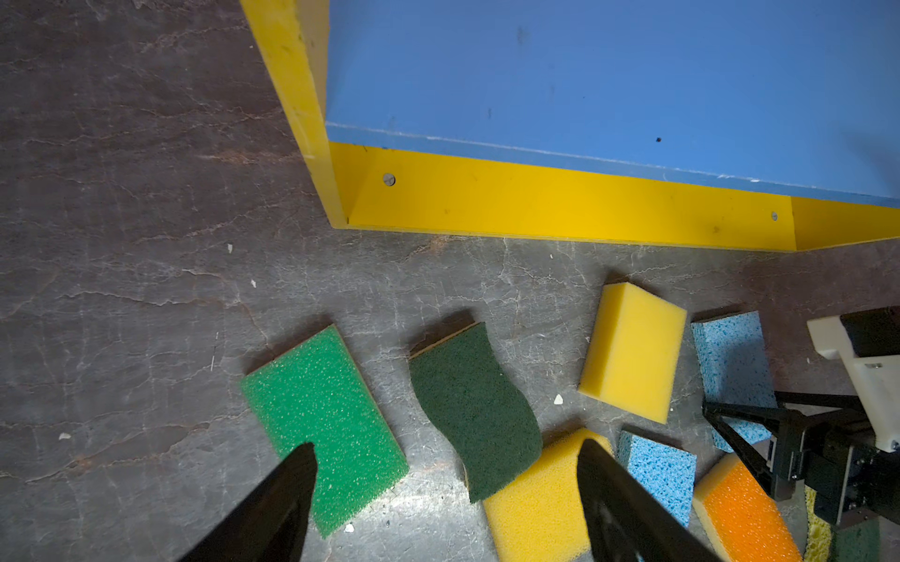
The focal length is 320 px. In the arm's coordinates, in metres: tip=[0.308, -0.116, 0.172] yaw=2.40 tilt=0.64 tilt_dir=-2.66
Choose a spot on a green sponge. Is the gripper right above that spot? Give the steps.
Green sponge: at (322, 413)
Where the gripper would land: (396, 374)
Gap right in the picture ≈ -0.052 m
Gap up in the picture ≈ -0.019 m
Picture right, in the arm's axes = (cos(yaw), sin(yaw)) = (cos(2.40), sin(2.40)) = (-0.737, 0.675)
Picture up, in the arm's axes = (-sin(yaw), cos(yaw)) = (-0.675, -0.737)
Move = gap right × picture right + gap up × picture up = -0.052 × (-0.737, 0.675) + (-0.019) × (-0.675, -0.737) = (0.051, -0.021) m
New position = tip + move = (0.308, -0.116) + (0.051, -0.021) = (0.359, -0.137) m
Distance to move = √(0.051² + (-0.021)²) = 0.055 m
Lined up (within 0.02 m)? 0.055 ≥ 0.02, so no
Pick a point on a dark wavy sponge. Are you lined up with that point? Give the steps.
Dark wavy sponge: at (472, 403)
Where the gripper would land: (396, 374)
Gap right in the picture ≈ 0.055 m
Gap up in the picture ≈ -0.019 m
Picture right, in the arm's axes = (cos(yaw), sin(yaw)) = (cos(2.40), sin(2.40)) = (-0.737, 0.675)
Picture up, in the arm's axes = (-sin(yaw), cos(yaw)) = (-0.675, -0.737)
Move = gap right × picture right + gap up × picture up = 0.055 × (-0.737, 0.675) + (-0.019) × (-0.675, -0.737) = (-0.028, 0.051) m
New position = tip + move = (0.308, -0.116) + (-0.028, 0.051) = (0.280, -0.065) m
Distance to move = √((-0.028)² + 0.051²) = 0.058 m
Lined up (within 0.02 m)? 0.058 ≥ 0.02, so no
